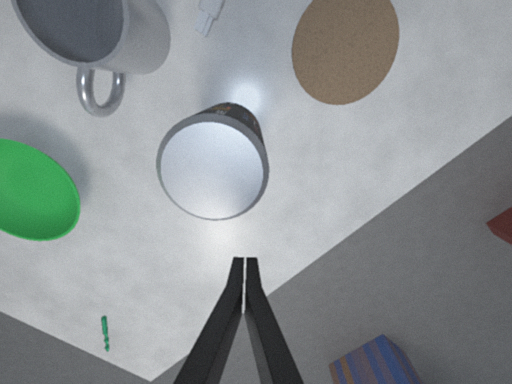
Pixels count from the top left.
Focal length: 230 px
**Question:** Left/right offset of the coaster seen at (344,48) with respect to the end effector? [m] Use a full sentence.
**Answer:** To line the gripper up with the coaster seen at (344,48), it needs to move 0.088 meters to the right.

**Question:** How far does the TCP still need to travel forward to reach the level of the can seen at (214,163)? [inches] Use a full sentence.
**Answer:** Only counting the approach direction, the can seen at (214,163) is forward of the fingertip plane by 0.9 inches.

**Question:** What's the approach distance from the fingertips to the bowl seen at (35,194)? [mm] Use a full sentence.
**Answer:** To be level with the bowl seen at (35,194), the gripper must still advance 134 millimeters.

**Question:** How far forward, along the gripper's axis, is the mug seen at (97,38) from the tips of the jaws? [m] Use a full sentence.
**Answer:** Projected onto the approach axis, the distance from the fingertips to the mug seen at (97,38) comes to 0.141 meters.

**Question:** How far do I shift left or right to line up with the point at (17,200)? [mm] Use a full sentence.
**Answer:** The off-center distance of the point at (17,200) from the gripper centerline is 264 millimeters to the left.

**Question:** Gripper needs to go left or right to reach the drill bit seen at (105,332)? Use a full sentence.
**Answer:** To reach the drill bit seen at (105,332), the hand has to go left.

